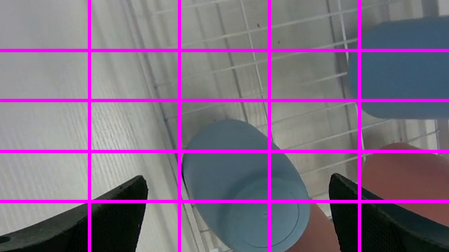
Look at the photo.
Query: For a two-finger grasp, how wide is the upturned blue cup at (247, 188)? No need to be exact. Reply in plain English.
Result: Roughly 6 centimeters.
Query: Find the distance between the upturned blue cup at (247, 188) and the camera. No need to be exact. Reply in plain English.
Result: 16 centimeters or so.
